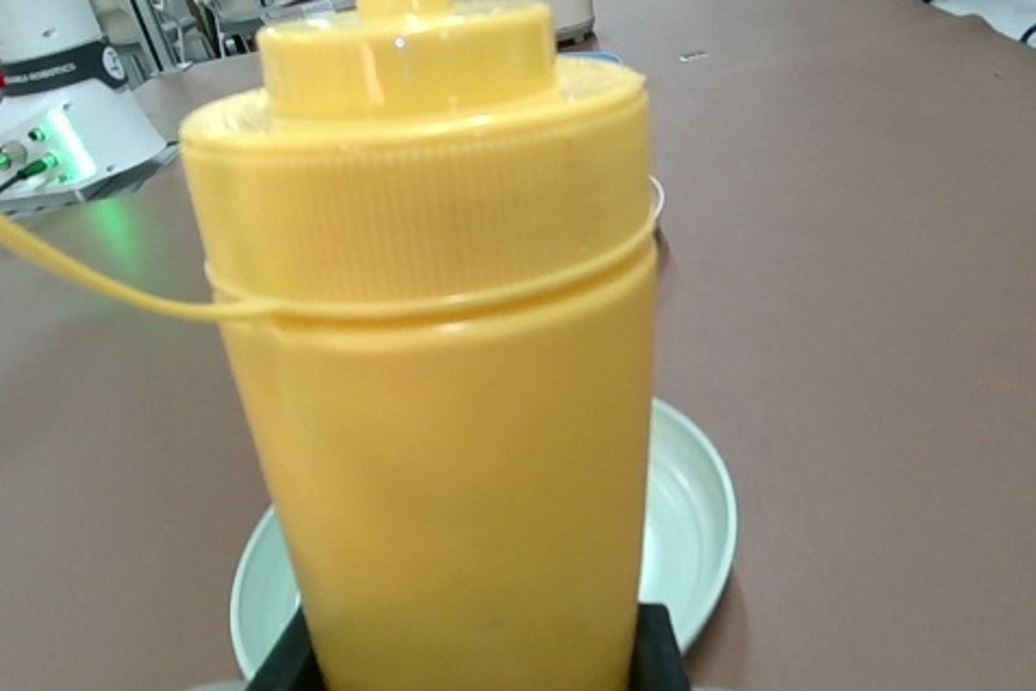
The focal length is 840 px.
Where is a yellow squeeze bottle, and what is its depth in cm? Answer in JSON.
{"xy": [426, 183], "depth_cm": 6.9}
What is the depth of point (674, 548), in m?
0.32
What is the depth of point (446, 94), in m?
0.07
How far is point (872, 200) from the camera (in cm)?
56.3
